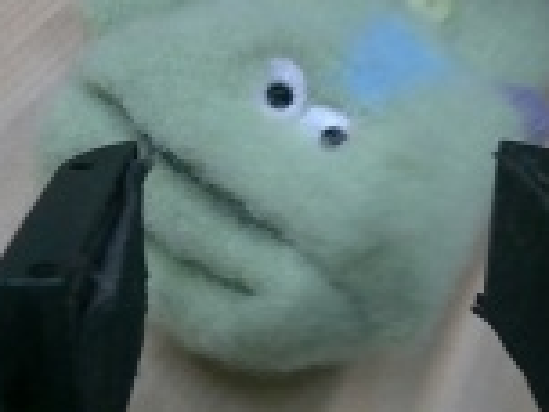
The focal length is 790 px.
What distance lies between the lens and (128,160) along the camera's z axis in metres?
0.088

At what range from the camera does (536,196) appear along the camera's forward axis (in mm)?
85

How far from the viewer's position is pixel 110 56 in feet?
0.362

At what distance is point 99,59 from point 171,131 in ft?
0.057

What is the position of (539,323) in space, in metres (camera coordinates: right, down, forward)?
(0.028, 0.012, 0.086)

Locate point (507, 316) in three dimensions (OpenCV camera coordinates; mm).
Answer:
(27, 13, 93)

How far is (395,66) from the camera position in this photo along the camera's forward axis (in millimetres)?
128

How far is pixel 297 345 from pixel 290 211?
0.023m

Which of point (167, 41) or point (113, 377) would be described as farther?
point (167, 41)

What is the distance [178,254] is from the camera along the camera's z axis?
0.107 meters

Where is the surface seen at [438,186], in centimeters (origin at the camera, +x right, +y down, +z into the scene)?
(2.4, -0.3, 11.4)

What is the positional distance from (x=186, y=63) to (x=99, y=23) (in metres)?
0.050

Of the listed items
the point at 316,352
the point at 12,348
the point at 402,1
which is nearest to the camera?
the point at 12,348

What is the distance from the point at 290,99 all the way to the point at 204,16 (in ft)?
0.063

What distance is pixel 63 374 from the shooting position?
6.7 cm

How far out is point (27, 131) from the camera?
14.4 cm

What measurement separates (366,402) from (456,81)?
5.6 cm

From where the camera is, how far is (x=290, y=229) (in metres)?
0.103

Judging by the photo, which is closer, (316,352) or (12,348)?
(12,348)

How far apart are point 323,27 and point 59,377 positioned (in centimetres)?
7.9

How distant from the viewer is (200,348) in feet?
0.407

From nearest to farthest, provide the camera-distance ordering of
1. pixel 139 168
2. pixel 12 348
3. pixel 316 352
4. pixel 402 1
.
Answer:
pixel 12 348 < pixel 139 168 < pixel 316 352 < pixel 402 1

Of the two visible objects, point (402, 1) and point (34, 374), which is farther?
point (402, 1)
